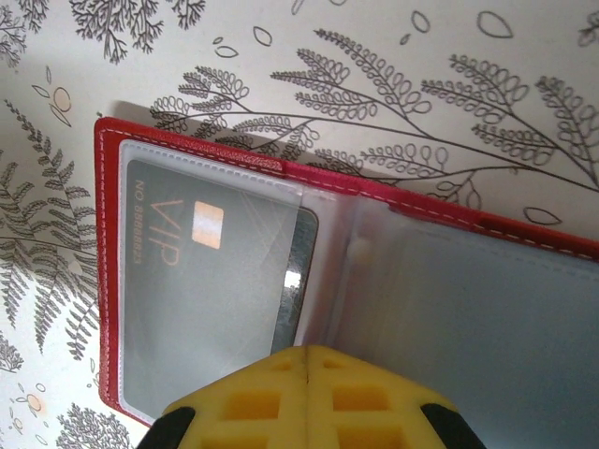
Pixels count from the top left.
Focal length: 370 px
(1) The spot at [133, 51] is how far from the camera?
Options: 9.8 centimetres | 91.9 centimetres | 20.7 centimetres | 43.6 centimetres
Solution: 9.8 centimetres
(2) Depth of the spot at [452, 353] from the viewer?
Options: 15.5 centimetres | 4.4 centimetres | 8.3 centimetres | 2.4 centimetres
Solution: 8.3 centimetres
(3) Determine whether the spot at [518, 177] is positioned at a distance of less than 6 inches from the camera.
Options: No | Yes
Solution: Yes
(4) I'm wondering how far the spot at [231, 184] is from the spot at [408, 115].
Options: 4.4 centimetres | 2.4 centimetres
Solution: 4.4 centimetres
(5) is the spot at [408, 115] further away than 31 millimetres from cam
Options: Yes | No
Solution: Yes
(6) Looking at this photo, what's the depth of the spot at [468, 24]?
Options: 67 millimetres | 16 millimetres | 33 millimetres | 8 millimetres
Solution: 67 millimetres
